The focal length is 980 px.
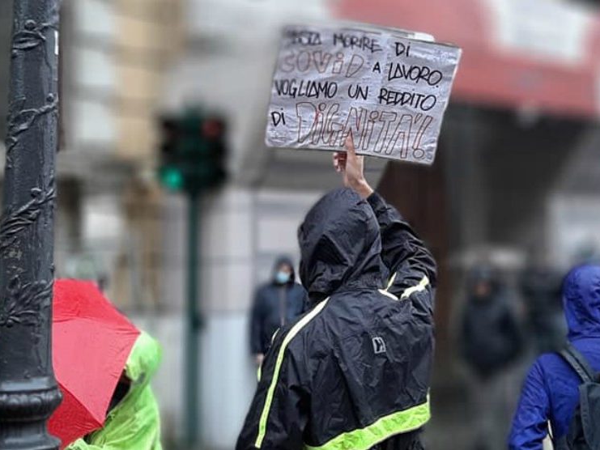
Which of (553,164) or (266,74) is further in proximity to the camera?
(553,164)

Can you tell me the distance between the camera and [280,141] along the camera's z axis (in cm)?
413

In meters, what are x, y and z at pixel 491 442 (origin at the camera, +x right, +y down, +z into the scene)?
(1.90, 2.16, 9.67)

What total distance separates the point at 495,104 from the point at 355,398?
843cm

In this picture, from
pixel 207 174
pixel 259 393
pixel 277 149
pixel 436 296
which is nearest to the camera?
pixel 259 393

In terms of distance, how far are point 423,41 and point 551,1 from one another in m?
9.11

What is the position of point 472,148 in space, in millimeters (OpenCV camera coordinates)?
(2483, -1102, 14050)

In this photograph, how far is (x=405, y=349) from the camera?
341 centimetres

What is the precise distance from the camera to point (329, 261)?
347 cm

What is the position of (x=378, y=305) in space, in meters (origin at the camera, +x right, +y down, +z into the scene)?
(0.27, 0.28, 3.41)

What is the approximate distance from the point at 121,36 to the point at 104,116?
2.82 feet

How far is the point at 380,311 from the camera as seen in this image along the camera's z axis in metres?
3.40

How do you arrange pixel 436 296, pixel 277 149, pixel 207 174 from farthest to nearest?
pixel 436 296 > pixel 207 174 > pixel 277 149

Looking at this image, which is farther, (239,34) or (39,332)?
(239,34)

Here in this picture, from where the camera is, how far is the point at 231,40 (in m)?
9.74

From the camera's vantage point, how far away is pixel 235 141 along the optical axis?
9550mm

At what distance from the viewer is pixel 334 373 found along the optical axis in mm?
3262

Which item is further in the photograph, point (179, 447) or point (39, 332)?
point (179, 447)

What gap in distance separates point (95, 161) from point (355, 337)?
648 cm

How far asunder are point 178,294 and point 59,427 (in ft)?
19.8

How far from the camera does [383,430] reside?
3.33 metres

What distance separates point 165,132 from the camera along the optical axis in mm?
9329

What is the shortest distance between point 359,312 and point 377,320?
0.23ft
